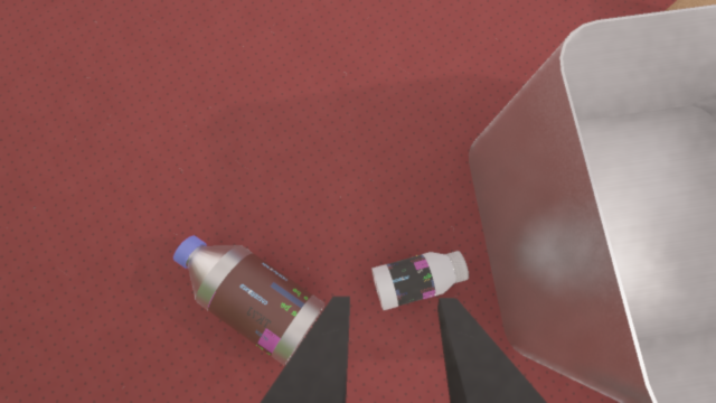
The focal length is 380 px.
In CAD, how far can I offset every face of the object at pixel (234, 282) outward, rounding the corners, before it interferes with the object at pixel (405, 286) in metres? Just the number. 0.05
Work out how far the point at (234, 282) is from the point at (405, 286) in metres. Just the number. 0.16
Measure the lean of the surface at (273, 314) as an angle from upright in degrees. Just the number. 83
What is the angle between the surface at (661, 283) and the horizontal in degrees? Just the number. 0
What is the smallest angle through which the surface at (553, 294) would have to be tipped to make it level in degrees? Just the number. 90
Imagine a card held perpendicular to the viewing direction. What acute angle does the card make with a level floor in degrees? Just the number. 11
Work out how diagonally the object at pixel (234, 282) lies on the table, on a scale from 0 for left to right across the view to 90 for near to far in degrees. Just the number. 34
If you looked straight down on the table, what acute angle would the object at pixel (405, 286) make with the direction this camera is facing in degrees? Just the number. 73
